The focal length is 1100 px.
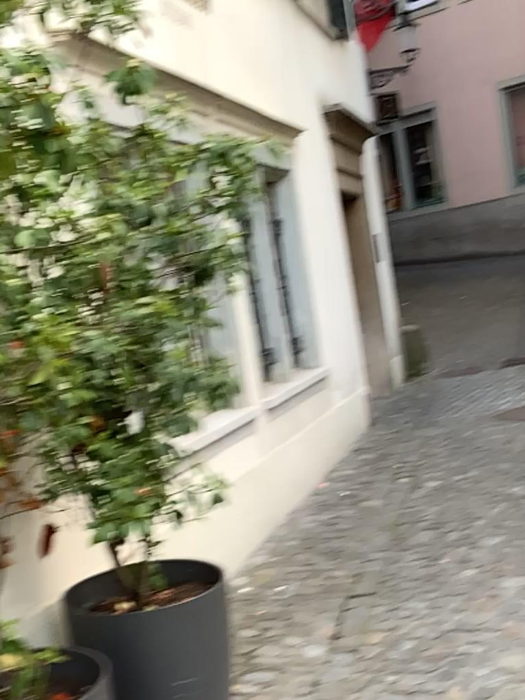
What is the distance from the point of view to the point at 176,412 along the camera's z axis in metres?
3.03

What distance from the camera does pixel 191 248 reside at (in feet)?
9.22

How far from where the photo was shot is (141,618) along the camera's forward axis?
3227mm

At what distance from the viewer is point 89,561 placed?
12.8 feet

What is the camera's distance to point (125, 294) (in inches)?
109

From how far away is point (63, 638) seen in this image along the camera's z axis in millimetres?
3132

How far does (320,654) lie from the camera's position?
4.10m

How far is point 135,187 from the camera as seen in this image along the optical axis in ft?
8.91
